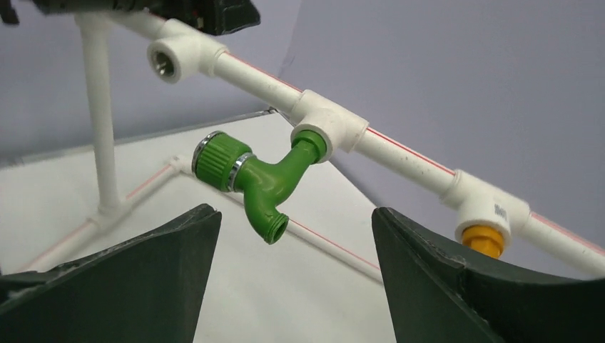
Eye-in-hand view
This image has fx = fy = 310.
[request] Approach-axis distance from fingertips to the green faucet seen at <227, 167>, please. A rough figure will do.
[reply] 0.05 meters.
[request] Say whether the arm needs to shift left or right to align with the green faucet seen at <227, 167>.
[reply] Left.
